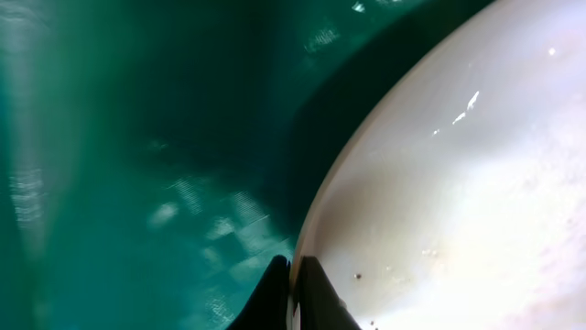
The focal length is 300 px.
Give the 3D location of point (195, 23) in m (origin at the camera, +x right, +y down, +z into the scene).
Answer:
(-0.027, -0.039, 0.081)

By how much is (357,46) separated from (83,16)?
0.07 m

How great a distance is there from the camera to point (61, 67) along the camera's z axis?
84 millimetres

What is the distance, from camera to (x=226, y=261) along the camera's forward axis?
0.11 meters

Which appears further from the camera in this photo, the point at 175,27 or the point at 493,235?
the point at 493,235

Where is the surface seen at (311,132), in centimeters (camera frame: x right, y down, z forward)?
(0.6, -1.1, 9.4)

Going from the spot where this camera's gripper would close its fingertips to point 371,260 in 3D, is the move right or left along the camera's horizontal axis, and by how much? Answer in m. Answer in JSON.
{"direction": "right", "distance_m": 0.029}

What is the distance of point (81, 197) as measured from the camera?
10.1cm

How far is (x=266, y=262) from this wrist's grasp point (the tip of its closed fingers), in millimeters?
21

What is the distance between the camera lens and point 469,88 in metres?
0.09

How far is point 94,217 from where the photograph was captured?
105mm

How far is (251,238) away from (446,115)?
0.255 feet

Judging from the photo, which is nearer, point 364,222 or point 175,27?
point 175,27

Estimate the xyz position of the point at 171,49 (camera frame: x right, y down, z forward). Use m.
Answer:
(-0.035, -0.033, 0.083)

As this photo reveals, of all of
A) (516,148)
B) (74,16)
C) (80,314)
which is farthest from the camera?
(80,314)

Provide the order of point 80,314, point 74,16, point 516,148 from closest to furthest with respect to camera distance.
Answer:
1. point 74,16
2. point 516,148
3. point 80,314

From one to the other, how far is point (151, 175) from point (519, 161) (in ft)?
0.41

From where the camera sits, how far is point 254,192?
10.1 cm

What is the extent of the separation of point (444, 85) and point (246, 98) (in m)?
0.06

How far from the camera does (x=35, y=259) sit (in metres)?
0.11

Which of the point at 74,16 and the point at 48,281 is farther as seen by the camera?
the point at 48,281

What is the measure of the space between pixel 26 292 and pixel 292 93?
5.08 inches

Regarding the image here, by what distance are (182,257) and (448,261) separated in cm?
10.1

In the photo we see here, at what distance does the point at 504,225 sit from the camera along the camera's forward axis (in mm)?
111

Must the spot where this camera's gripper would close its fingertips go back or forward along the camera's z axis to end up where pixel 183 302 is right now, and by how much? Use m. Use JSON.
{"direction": "forward", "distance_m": 0.026}

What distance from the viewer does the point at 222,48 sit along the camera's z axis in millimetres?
83

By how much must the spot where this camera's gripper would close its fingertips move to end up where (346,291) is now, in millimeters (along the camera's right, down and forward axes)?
(20, 12, 13)
